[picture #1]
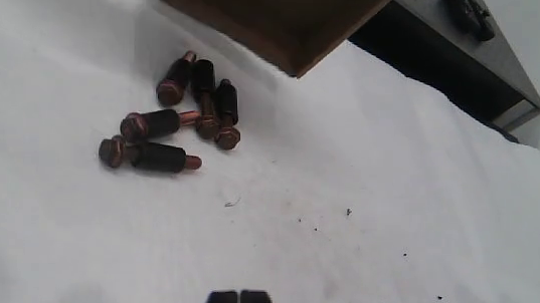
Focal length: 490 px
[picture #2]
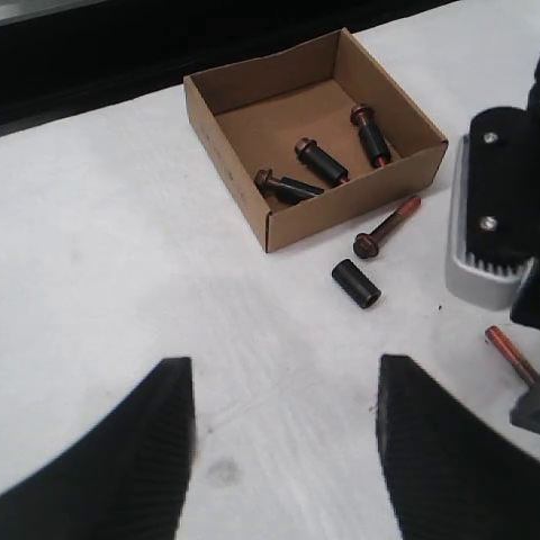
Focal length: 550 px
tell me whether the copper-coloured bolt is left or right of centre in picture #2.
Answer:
right
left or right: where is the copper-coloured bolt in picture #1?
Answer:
left
